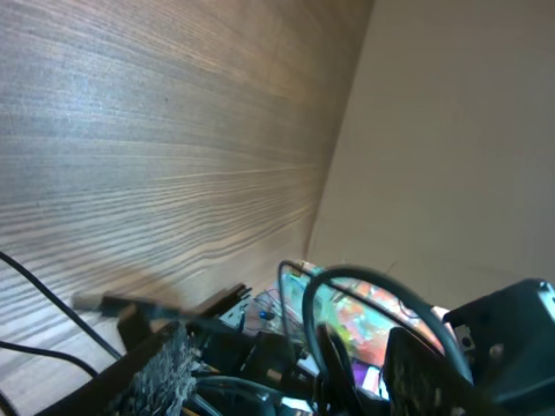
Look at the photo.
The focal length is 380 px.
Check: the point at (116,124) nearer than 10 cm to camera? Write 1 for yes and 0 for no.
0

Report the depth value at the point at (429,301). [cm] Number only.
94.7

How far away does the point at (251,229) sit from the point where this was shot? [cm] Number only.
64.7

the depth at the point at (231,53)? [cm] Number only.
43.3

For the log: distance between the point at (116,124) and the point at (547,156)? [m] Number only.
0.874

